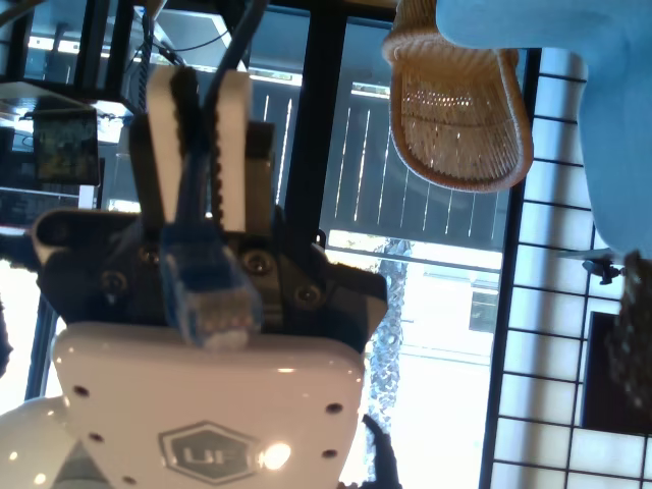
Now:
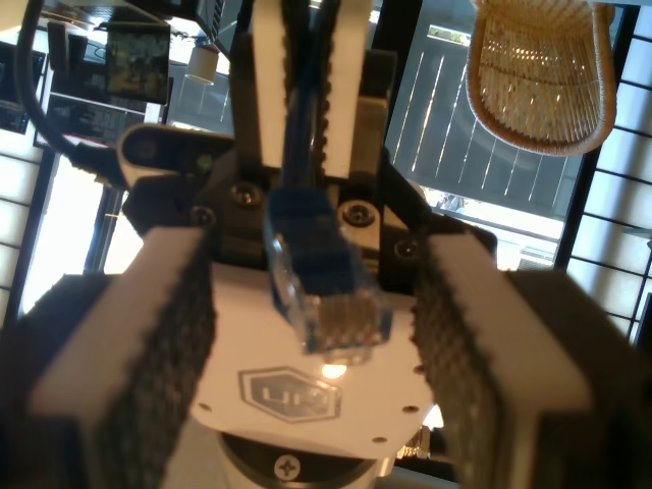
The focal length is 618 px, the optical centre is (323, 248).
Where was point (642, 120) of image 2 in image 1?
[559, 150]
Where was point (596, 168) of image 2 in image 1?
[524, 199]
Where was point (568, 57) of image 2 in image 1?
[482, 100]
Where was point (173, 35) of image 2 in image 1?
[100, 117]
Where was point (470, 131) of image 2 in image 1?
[404, 178]
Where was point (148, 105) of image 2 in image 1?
[81, 187]
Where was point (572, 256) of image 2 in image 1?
[514, 284]
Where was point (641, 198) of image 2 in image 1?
[569, 222]
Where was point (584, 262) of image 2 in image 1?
[526, 289]
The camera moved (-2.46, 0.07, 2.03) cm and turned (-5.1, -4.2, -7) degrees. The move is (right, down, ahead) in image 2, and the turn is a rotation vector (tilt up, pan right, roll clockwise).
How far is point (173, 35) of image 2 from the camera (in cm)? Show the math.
Match in image 1: (100, 117)
Lens distortion: small
Corrected for the turn = (100, 117) rotated by (5.1, 4.2, 7) degrees = (166, 38)
Shift in x = 166 − 173 = -7 px, too small to triangulate
Depth by eye ≈ 179.5 cm
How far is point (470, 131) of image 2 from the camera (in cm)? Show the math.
Match in image 1: (404, 178)
Lens distortion: small
Corrected for the turn = (404, 178) rotated by (5.1, 4.2, 7) degrees = (464, 134)
Shift in x = 464 − 470 = -6 px, too small to triangulate
Depth by eye ≈ 279.9 cm
